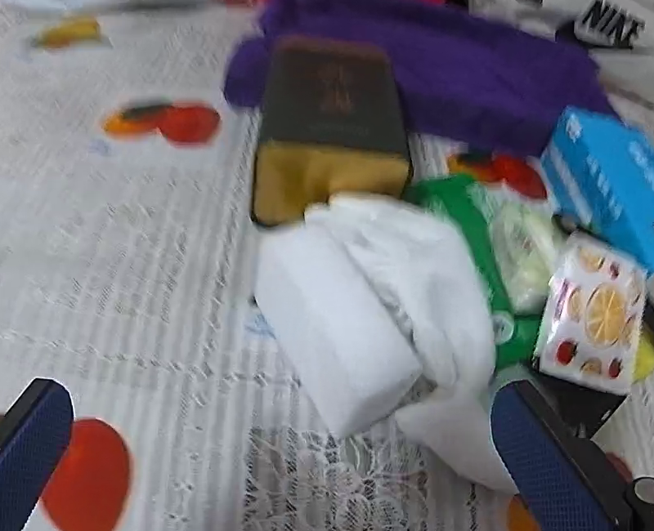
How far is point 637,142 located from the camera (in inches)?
12.37

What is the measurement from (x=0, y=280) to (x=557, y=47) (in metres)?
0.559

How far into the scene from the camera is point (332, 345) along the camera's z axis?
0.592ft

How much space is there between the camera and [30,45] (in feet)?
1.207

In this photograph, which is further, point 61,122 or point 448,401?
point 61,122

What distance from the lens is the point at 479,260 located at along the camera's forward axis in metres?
0.242

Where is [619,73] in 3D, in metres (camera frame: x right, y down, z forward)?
(0.360, -0.224, 0.502)

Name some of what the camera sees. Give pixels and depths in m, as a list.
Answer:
- green wipes pack (480, 238): 0.251 m
- white sponge block (333, 327): 0.183 m
- blue tissue pack (632, 193): 0.274 m
- fruit-print tissue pack (591, 319): 0.207 m
- purple towel (423, 66): 0.433 m
- dark tin box (329, 131): 0.242 m

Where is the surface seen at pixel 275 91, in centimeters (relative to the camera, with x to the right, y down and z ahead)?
(-2.7, -9.5, 26.3)

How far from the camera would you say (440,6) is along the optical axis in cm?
47.3

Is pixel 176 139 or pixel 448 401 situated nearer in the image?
pixel 448 401

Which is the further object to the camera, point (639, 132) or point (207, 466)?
point (639, 132)

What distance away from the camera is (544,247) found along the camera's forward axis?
22.1 centimetres

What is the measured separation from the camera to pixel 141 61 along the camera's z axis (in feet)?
1.219

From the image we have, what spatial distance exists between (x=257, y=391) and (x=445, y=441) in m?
0.084

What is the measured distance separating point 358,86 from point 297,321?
15.0cm

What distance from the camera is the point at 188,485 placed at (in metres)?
0.181

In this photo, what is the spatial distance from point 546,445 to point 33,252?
25.3 cm
